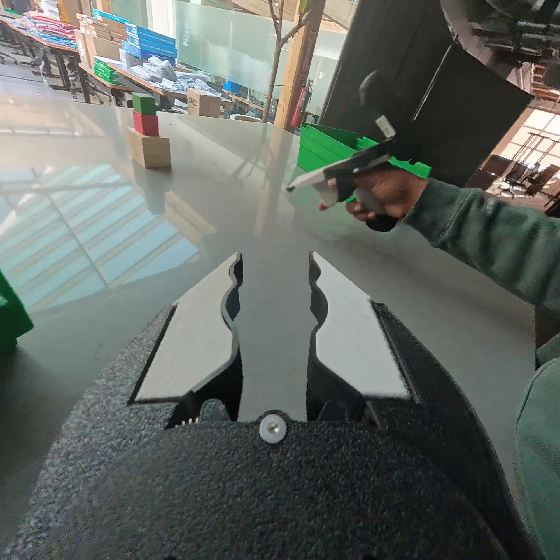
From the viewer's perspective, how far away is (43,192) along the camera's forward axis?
0.996ft

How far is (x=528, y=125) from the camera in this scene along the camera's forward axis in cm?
473.3

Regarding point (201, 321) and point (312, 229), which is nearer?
point (201, 321)

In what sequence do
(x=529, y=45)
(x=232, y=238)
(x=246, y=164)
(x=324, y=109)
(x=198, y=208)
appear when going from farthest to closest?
1. (x=529, y=45)
2. (x=324, y=109)
3. (x=246, y=164)
4. (x=198, y=208)
5. (x=232, y=238)

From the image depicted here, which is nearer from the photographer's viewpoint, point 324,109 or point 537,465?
point 537,465

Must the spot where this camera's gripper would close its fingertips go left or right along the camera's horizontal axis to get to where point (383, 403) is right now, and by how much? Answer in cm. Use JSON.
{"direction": "right", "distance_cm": 2.7}

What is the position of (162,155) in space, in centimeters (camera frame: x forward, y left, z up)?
(43.7, 21.8, 23.2)

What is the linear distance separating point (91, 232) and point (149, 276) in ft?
0.329

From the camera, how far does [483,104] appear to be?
2.478 meters

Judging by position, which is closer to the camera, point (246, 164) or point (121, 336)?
point (121, 336)

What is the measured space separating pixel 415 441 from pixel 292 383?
149 mm

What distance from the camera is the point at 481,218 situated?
1.014ft

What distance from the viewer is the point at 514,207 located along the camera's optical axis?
30.5 cm

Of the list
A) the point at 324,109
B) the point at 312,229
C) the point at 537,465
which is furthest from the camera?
the point at 324,109

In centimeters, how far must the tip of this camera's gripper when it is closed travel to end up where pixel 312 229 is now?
26.8

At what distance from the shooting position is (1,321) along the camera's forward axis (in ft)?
0.444

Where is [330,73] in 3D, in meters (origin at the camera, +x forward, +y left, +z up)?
(3.516, -0.748, 3.092)

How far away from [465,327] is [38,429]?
413 mm

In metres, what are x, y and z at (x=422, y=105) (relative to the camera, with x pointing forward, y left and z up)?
(2.199, -1.331, 1.631)

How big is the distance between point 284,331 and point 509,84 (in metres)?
3.853

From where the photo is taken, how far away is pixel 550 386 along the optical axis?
0.229 metres

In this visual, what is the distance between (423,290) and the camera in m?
0.342

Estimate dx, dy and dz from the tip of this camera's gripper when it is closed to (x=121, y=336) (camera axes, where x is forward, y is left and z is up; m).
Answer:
(0.036, 0.127, -0.060)

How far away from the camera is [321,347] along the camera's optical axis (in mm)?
76

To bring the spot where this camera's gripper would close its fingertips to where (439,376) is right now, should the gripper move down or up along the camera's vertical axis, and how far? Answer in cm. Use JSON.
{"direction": "down", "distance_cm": 4.2}

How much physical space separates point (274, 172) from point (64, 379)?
555 millimetres

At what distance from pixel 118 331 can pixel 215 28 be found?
6518 millimetres
